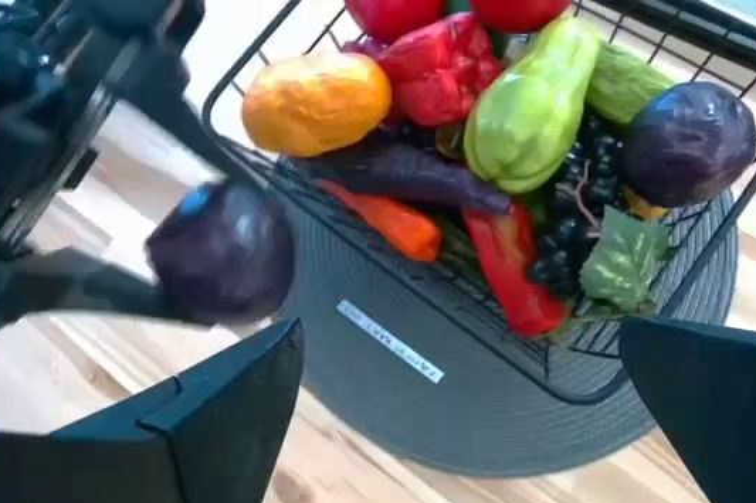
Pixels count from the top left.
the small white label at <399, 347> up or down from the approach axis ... Down.
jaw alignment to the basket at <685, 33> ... Right: 21 centimetres; up: 10 centimetres.
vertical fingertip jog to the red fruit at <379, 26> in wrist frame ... Up: 9 centimetres.
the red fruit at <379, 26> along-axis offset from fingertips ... 23 centimetres.
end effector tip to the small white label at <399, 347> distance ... 25 centimetres.
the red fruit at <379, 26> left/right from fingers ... Left: 4 centimetres.
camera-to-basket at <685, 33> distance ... 38 centimetres.
